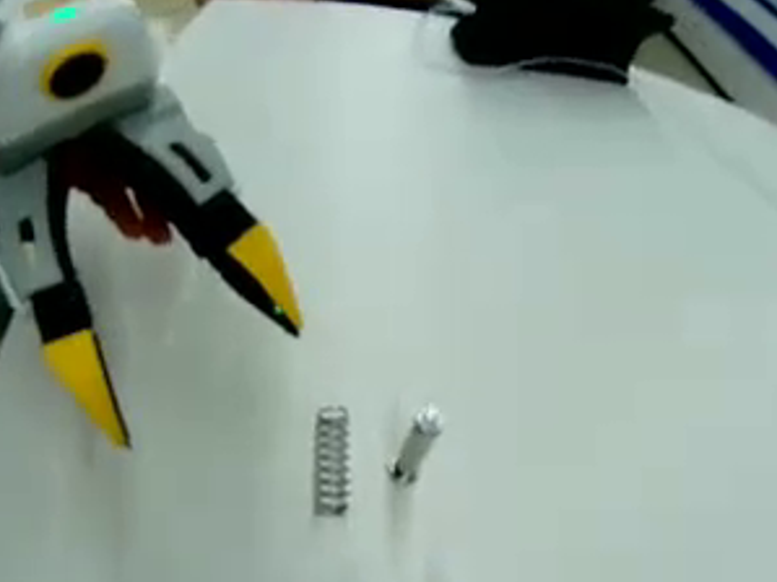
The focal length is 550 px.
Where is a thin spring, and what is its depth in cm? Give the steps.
Location: (336, 417)
Endpoints: (332, 406), (332, 515)
Size in the image = 515 − 406 = 109 px
Actual size ≈ 5.3 cm
Distance = focal length × actual size ÷ size in the image = 550 × 5.3 ÷ 109 = 26.7 cm
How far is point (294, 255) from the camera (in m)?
0.325
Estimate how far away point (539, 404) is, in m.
0.303
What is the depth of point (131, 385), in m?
0.258
